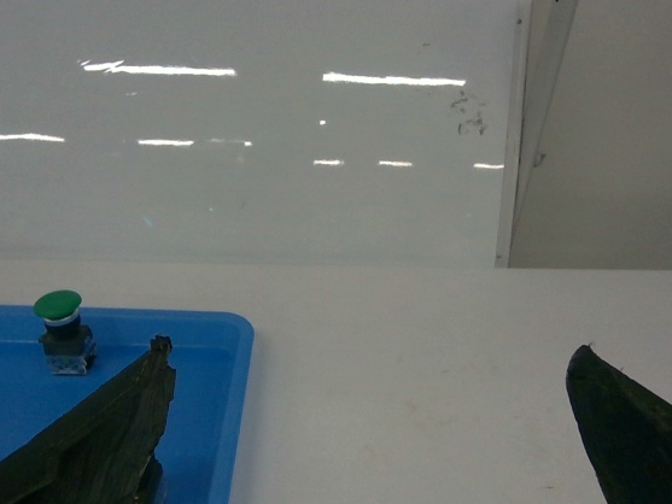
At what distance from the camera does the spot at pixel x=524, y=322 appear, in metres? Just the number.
0.571
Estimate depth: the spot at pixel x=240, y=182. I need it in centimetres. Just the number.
63.9
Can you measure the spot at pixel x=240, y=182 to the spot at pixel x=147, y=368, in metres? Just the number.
0.570
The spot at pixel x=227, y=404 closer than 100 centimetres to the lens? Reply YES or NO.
YES.
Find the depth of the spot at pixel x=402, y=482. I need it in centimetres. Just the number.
37.9
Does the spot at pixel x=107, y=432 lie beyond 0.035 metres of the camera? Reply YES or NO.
YES.
